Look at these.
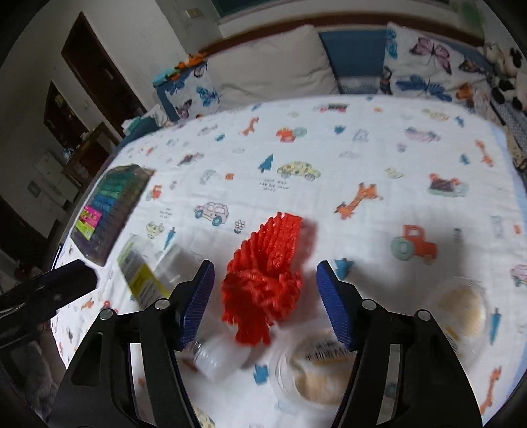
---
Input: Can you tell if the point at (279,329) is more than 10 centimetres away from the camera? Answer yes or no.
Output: Yes
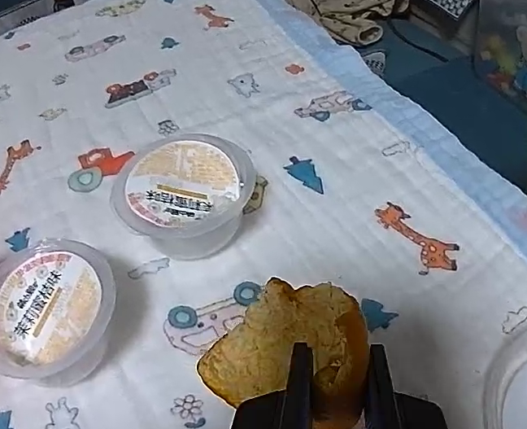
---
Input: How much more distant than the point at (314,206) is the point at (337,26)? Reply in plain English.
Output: Just about 69.8 centimetres.
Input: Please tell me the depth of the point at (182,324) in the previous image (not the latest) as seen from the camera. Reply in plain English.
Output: I'd say 6.8 centimetres.
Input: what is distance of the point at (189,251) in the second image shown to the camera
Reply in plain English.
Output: Roughly 24.3 centimetres.
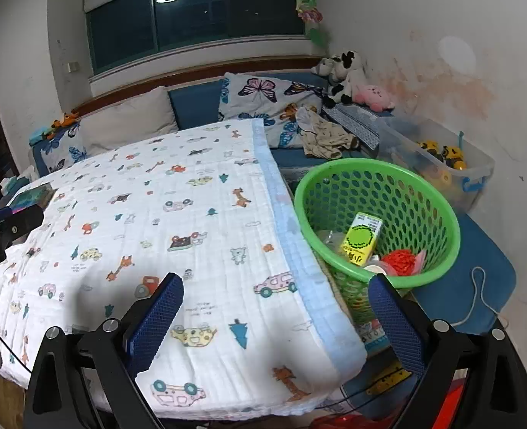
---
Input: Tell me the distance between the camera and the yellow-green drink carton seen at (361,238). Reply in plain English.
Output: It's about 37.7 centimetres away.
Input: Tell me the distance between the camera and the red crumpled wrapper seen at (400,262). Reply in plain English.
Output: Depth: 32.4 centimetres.
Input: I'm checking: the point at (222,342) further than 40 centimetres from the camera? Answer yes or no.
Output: No
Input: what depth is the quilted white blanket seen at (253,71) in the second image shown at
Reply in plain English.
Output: Roughly 36.5 centimetres from the viewpoint.
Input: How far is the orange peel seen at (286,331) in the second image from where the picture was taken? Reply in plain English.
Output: It's roughly 12.9 centimetres from the lens.
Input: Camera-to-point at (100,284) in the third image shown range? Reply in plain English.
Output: 25.9 centimetres or so.
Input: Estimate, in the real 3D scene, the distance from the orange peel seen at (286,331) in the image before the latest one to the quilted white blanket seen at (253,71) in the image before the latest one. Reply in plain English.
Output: Close to 27.3 centimetres.
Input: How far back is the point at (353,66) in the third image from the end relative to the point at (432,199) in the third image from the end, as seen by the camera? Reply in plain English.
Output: Around 56.9 centimetres deeper.
